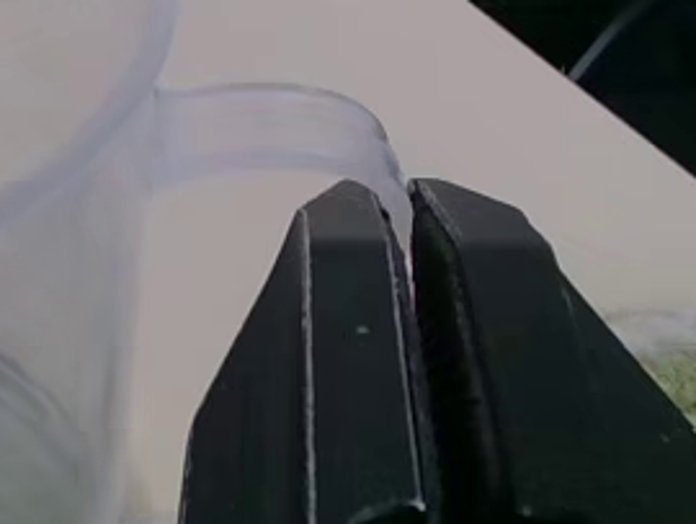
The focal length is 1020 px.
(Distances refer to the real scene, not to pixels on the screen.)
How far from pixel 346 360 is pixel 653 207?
8.34 inches

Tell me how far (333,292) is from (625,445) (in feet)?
0.070

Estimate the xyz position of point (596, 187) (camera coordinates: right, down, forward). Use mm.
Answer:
(62, -20, 266)

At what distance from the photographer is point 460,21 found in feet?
1.065

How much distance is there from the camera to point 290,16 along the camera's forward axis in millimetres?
296

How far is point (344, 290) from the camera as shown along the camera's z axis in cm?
7.4

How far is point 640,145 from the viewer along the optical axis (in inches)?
11.42

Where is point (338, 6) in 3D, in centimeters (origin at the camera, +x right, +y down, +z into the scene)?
(-0.3, -7.9, 31.2)

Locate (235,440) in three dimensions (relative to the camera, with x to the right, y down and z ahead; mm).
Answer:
(-7, 11, 65)

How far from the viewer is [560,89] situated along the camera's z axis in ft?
1.003

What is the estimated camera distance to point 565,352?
70 mm

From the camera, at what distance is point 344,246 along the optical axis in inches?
3.08

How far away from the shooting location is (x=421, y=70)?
293 mm

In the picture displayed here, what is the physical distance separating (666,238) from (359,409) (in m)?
0.205

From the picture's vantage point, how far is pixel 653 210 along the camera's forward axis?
0.264 meters
